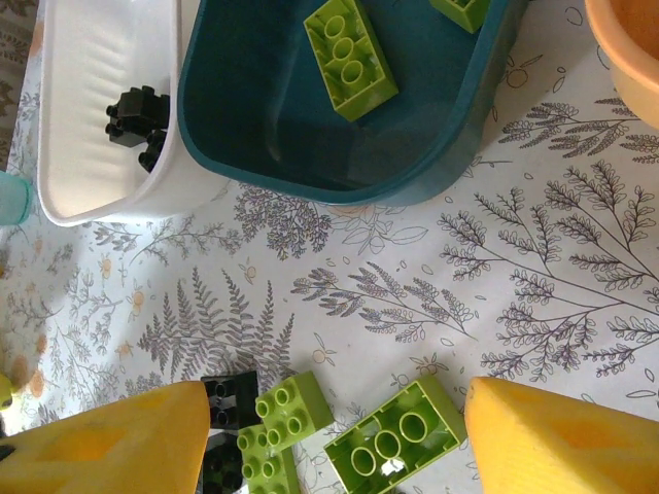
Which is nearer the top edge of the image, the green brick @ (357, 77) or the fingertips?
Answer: The green brick @ (357, 77) is closer to the top edge than the fingertips.
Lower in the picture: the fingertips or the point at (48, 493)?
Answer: The point at (48, 493) is lower in the picture.
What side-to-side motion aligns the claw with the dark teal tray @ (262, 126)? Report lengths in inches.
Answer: Should be 1.8 inches left.
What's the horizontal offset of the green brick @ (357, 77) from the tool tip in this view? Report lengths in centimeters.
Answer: Should be 1.3 centimeters right.
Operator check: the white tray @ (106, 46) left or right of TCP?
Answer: Easy: left.
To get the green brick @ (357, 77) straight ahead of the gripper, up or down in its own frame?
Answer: It's up in the gripper's frame.
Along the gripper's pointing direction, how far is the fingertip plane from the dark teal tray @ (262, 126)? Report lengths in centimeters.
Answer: Roughly 19.9 centimeters ahead of the tips.
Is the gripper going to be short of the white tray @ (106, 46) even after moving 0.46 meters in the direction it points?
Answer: no
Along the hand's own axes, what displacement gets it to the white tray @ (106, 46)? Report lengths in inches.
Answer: It's 7.9 inches left, 3.3 inches up and 13.0 inches forward in the gripper's frame.
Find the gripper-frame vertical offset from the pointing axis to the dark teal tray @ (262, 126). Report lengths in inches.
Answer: Shift 1.3 inches up.
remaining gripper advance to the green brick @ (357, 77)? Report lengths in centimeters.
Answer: About 15.7 centimeters along the axis.
